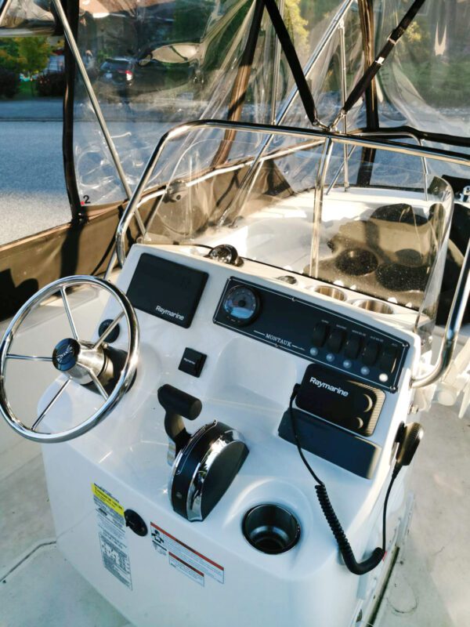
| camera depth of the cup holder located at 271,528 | 1.27 metres. |
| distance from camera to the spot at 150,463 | 1.36 metres. |
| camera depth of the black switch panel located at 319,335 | 1.39 metres. |
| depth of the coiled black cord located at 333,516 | 1.21 metres. |
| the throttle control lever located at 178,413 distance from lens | 1.27 metres. |
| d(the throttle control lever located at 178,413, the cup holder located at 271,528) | 0.25 metres. |
